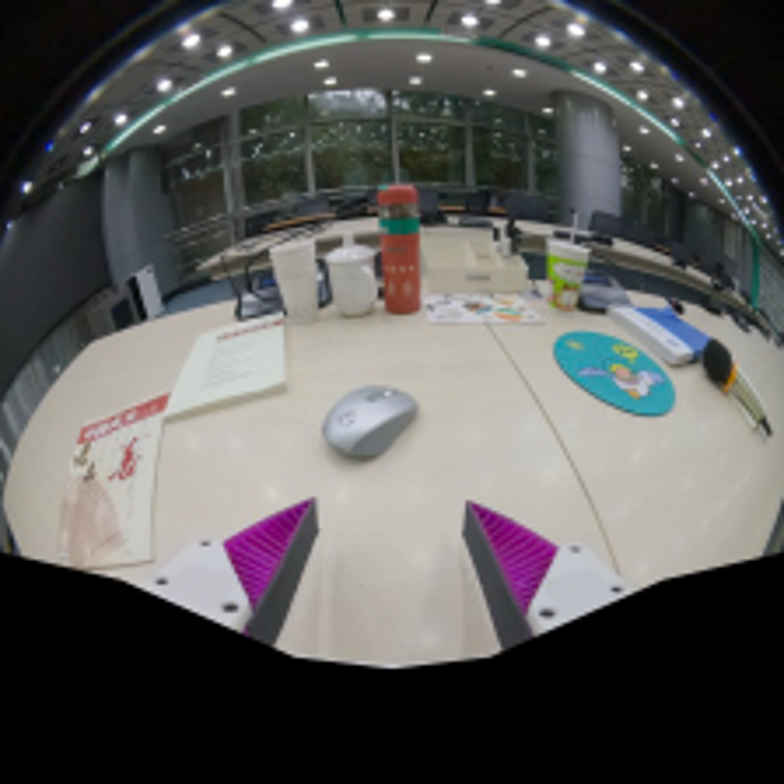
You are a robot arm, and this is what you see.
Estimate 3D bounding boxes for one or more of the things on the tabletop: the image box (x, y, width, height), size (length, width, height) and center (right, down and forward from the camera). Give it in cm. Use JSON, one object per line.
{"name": "silver computer mouse", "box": [322, 385, 94, 73], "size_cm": [8.5, 5.1, 3.5], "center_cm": [-1.9, 2.9, 28.3]}

